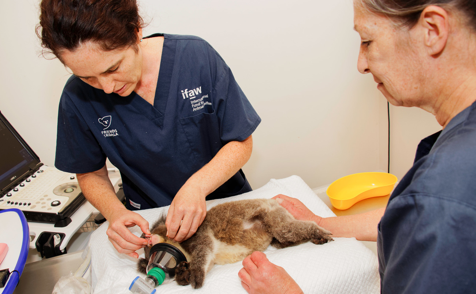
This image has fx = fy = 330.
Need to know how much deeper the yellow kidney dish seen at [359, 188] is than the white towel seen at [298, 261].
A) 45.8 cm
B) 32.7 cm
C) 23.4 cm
A
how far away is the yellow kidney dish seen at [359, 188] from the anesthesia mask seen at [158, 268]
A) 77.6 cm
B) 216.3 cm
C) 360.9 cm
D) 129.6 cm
A
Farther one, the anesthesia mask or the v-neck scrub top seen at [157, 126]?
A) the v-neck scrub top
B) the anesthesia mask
A
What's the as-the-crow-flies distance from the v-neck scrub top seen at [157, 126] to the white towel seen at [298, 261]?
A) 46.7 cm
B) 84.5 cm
A
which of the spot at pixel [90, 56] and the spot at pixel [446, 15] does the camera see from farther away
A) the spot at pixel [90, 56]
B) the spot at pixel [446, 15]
A
